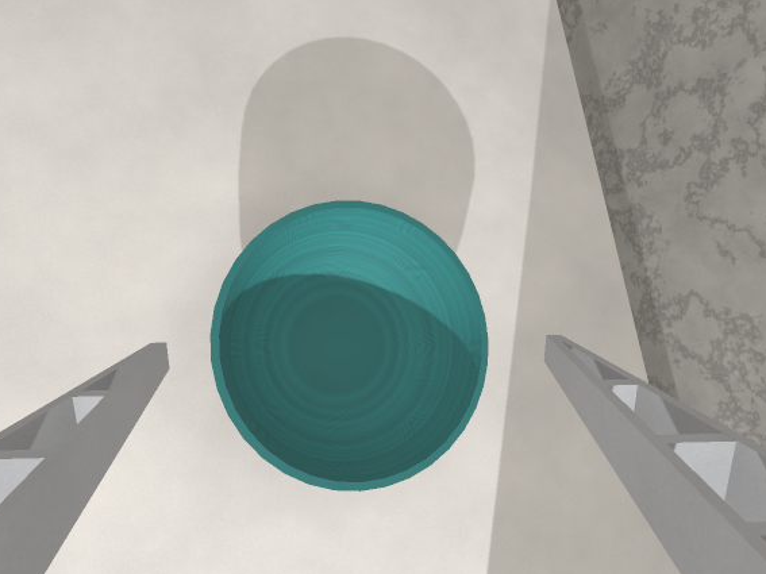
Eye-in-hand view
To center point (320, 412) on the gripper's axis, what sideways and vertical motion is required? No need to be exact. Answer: left: 16 millimetres, then down: 62 millimetres
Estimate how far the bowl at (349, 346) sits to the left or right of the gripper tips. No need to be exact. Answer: left: 4 millimetres
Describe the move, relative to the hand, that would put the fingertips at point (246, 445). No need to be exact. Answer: left: 46 millimetres, then down: 71 millimetres, then forward: 62 millimetres
